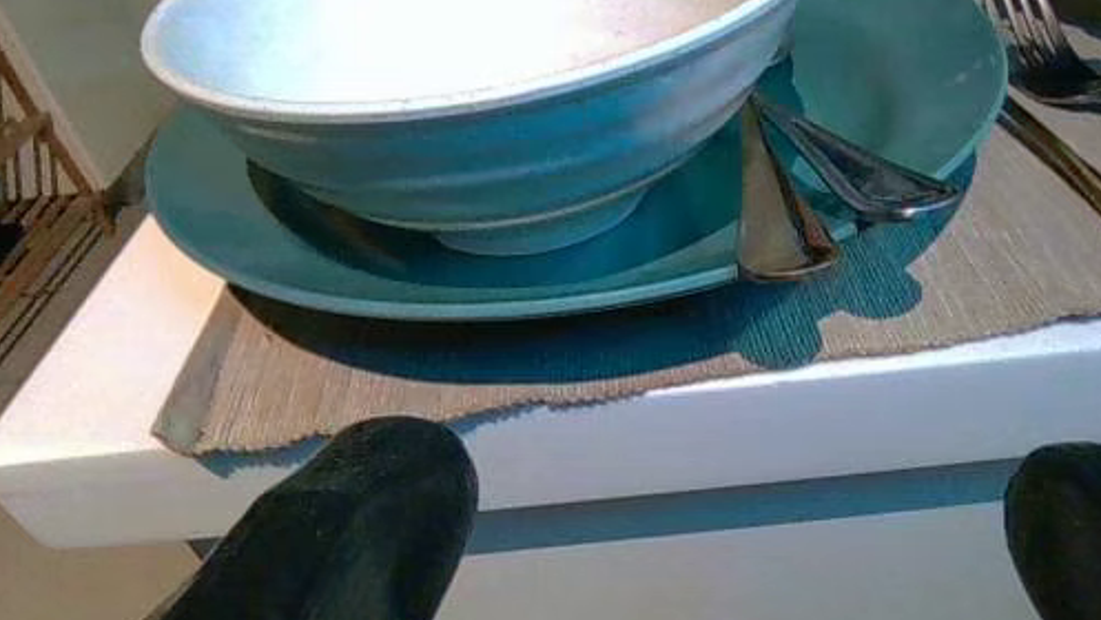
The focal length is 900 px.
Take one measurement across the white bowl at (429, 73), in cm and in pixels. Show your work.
Actual size ≈ 11.8 cm
Edge pixels: (202, 106), (787, 22)
Size in the image = √((787 - 202)² + (106 - 22)²) = 591 px
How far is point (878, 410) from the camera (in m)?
0.208
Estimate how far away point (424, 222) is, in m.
0.198
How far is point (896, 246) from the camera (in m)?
0.229
